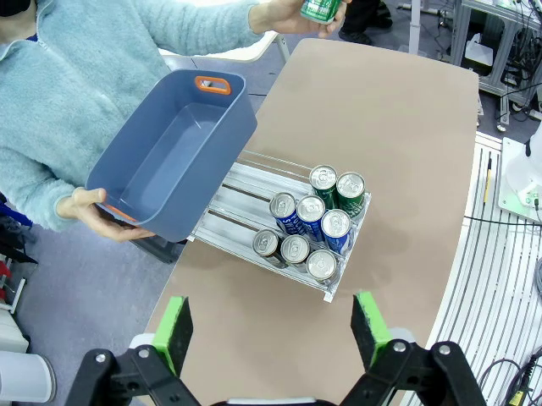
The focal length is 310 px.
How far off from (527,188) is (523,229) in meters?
0.116

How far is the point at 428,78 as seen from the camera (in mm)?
747

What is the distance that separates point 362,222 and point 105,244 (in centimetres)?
189.1

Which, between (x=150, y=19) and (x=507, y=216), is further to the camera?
(x=507, y=216)

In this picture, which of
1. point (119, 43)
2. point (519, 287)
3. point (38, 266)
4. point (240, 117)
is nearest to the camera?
point (240, 117)

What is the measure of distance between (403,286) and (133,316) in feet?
5.386

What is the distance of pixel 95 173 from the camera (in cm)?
47.5

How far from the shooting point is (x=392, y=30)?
2083 mm

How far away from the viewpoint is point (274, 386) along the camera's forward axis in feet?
1.819

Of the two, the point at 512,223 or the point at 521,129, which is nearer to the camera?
the point at 512,223

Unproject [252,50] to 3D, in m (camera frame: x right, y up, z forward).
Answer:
(-0.070, 0.546, 0.975)

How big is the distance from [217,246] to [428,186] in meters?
0.510

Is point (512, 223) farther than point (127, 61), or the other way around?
point (512, 223)

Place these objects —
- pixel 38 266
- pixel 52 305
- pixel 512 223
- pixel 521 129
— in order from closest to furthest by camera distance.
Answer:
pixel 512 223, pixel 521 129, pixel 52 305, pixel 38 266

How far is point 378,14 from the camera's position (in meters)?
2.099

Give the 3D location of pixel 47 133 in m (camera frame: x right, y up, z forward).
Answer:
(-0.446, 0.143, 0.474)

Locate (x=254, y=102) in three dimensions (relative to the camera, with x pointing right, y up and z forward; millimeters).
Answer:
(-132, 741, 2109)

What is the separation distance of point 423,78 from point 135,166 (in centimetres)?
78.8

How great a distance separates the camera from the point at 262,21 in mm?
481

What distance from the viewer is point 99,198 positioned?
15.47 inches

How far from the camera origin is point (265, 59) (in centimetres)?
227.8

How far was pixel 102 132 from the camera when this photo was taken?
1.864 ft

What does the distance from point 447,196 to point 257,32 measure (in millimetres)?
535
